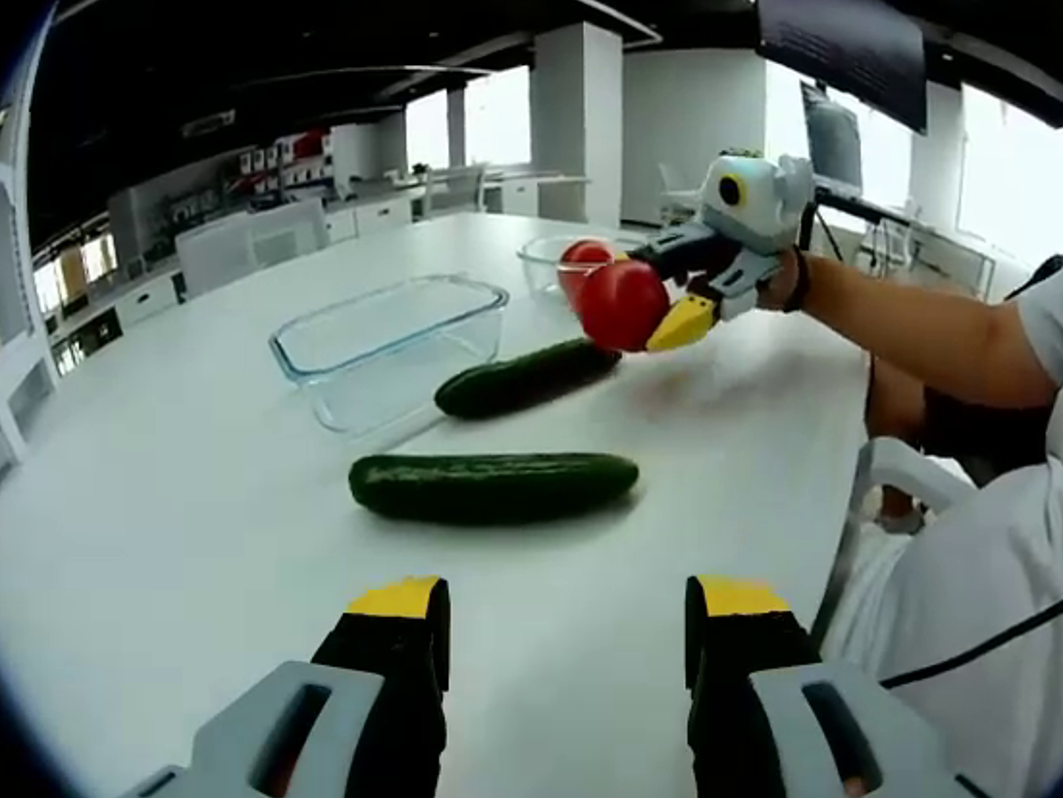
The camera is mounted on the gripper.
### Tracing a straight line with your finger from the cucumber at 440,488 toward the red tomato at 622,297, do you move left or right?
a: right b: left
a

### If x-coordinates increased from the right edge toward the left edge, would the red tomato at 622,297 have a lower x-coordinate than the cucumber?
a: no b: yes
b

